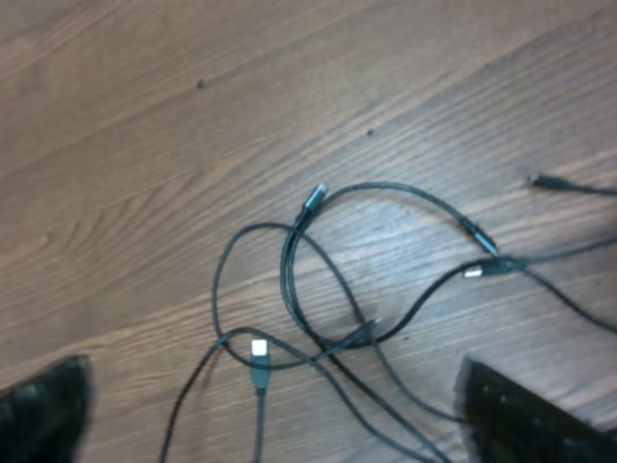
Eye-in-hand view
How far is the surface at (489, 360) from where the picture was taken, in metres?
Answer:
Seen from the camera, the surface at (489, 360) lies at a depth of 0.344 metres.
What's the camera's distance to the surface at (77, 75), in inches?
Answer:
From the lens, the surface at (77, 75) is about 17.9 inches away.
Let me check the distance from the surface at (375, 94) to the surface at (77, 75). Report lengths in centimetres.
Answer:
The real-world distance between the surface at (375, 94) and the surface at (77, 75) is approximately 33.3 centimetres.
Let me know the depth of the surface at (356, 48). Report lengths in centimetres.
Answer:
Relative to the camera, the surface at (356, 48) sits at a depth of 40.7 centimetres.
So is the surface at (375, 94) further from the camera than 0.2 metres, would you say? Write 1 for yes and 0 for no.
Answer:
1
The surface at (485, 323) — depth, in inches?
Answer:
The distance between the lens and the surface at (485, 323) is 13.7 inches.
